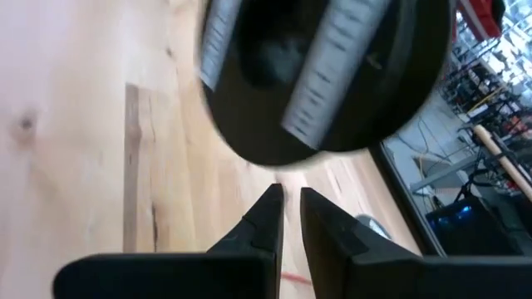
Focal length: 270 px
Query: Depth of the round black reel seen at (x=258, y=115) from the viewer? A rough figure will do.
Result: 9 cm
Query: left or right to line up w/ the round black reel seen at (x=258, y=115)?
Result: Left
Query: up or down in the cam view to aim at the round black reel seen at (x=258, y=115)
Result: Up
